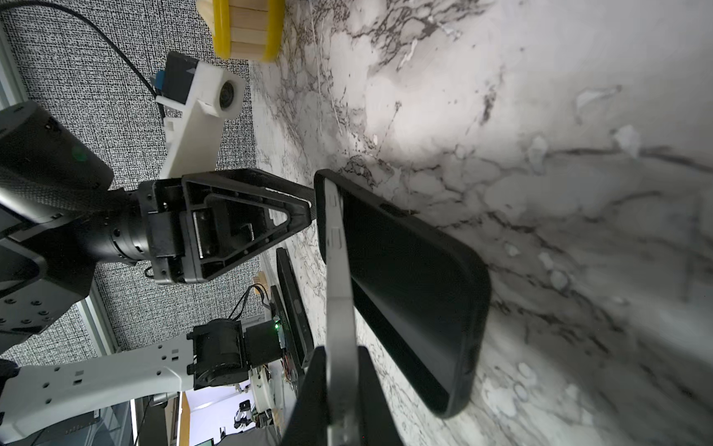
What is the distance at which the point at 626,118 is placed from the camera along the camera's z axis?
0.061 metres

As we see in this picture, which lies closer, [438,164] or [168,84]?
[438,164]

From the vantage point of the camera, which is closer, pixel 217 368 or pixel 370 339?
pixel 370 339

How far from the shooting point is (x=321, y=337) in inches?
11.99

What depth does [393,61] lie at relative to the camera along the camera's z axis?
126 millimetres

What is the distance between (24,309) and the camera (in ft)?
0.671

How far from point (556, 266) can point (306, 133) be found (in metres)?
0.222

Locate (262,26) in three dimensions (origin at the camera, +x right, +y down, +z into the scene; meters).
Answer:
(-0.098, -0.191, 0.271)

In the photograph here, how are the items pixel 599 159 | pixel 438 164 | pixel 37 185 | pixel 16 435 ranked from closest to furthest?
pixel 599 159 → pixel 438 164 → pixel 37 185 → pixel 16 435

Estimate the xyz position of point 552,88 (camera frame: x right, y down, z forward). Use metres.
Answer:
(0.050, -0.033, 0.072)

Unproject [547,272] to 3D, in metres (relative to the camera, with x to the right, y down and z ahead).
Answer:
(0.054, 0.013, 0.082)

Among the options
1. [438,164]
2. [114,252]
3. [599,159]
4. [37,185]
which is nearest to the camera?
[599,159]

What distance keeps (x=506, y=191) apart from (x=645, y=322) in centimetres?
4.1

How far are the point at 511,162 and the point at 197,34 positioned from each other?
25.88 inches

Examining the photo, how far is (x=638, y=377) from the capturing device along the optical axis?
6.8 cm

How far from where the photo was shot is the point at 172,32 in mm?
499

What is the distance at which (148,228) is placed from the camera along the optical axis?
0.575 ft

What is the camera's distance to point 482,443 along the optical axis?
11.6cm

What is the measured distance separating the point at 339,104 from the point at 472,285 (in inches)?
5.43

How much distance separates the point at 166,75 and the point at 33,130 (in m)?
0.082

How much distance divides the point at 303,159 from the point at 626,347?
254 mm

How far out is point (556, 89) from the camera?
71 millimetres
